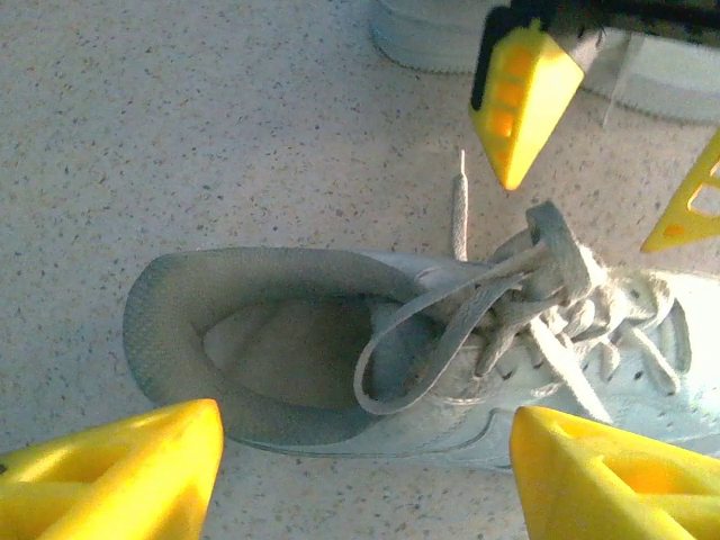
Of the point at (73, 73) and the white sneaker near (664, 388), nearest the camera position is the white sneaker near (664, 388).
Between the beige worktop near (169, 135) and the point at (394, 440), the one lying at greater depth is the beige worktop near (169, 135).
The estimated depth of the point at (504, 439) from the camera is 16 centimeters.
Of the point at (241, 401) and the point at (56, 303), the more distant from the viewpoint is the point at (56, 303).
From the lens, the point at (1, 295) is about 25 centimeters away.
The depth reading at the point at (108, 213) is 26 centimeters.
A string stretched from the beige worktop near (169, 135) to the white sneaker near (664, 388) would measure 30 centimeters.
